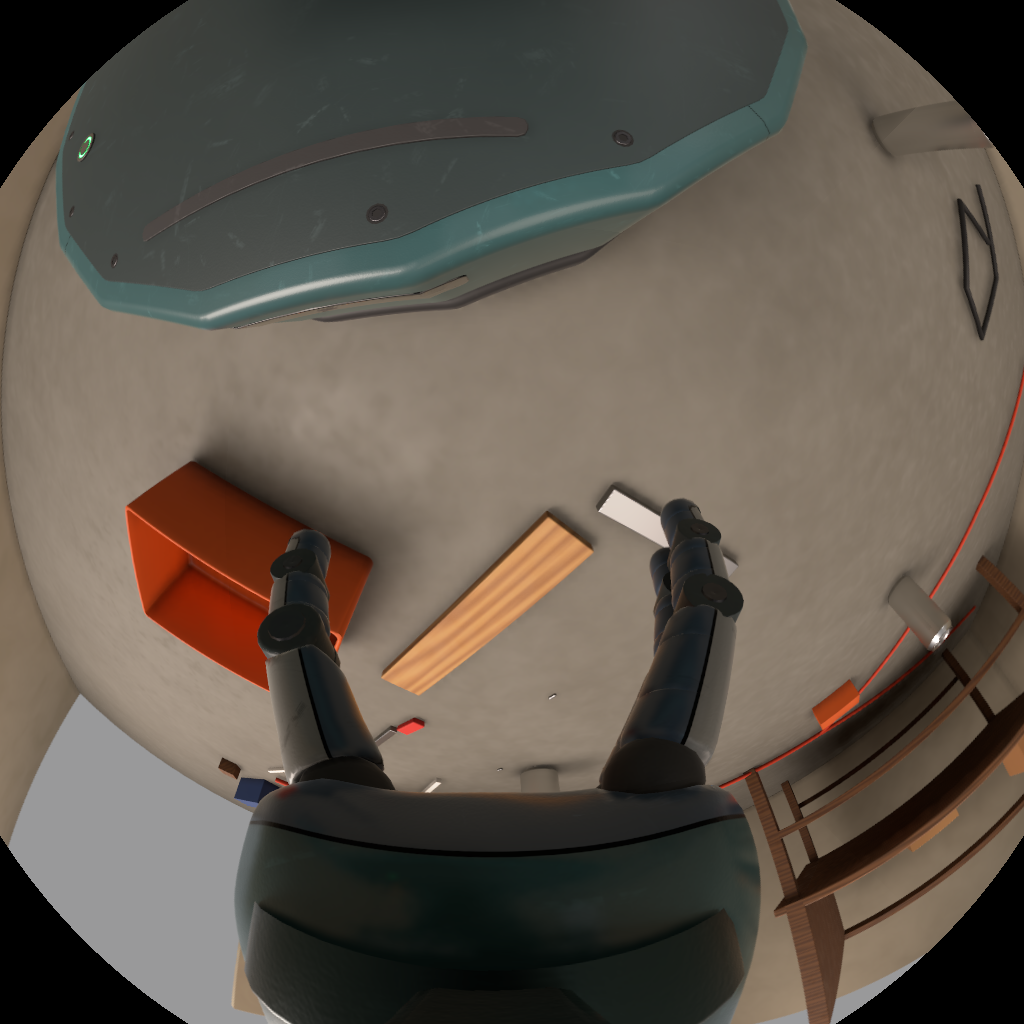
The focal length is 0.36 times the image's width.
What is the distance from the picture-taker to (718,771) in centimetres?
104.3

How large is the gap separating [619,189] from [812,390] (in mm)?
455

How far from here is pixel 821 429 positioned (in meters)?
0.384

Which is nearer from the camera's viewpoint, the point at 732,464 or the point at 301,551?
the point at 301,551

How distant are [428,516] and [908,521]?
1013mm

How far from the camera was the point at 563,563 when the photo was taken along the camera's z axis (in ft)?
1.479

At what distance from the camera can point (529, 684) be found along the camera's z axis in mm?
606

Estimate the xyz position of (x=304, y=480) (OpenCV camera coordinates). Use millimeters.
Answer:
(-257, -39, 402)

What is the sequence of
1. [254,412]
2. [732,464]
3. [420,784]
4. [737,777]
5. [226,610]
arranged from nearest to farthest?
[254,412]
[732,464]
[226,610]
[420,784]
[737,777]

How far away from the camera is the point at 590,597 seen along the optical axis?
505mm

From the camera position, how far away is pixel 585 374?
14.05 inches

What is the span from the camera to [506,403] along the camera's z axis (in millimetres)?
370

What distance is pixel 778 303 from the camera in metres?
0.306

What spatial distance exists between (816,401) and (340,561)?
67.2 cm

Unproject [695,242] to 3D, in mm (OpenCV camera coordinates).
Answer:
(196, -289, 281)

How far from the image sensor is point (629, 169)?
88 millimetres

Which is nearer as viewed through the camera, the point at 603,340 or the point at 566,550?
the point at 603,340

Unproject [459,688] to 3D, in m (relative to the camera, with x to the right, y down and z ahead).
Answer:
(-0.096, 0.321, 0.607)

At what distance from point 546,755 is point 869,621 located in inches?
38.56

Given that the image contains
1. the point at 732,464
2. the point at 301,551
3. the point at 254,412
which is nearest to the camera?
the point at 301,551

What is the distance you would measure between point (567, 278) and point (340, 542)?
41.6cm

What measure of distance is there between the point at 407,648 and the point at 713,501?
1.656 ft
